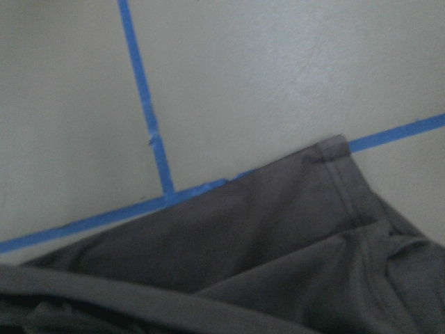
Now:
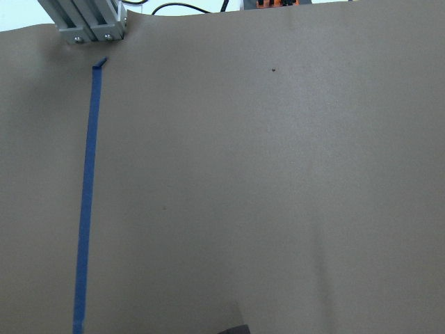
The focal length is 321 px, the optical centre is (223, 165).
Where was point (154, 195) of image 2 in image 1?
out of view
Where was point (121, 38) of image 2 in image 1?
out of view
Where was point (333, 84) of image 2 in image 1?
out of view
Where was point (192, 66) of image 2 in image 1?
out of view
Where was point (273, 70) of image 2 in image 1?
out of view
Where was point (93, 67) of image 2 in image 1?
out of view
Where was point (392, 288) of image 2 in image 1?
out of view
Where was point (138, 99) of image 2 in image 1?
out of view
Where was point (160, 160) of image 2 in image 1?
out of view
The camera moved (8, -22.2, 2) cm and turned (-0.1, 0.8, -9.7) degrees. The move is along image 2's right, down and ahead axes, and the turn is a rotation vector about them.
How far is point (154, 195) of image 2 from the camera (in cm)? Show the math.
Match in image 1: out of view, so can't triangulate
Depth by eye ~ 30.1 cm
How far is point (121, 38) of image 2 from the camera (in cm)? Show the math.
Match in image 1: out of view, so can't triangulate
Depth by eye ~ 35.0 cm
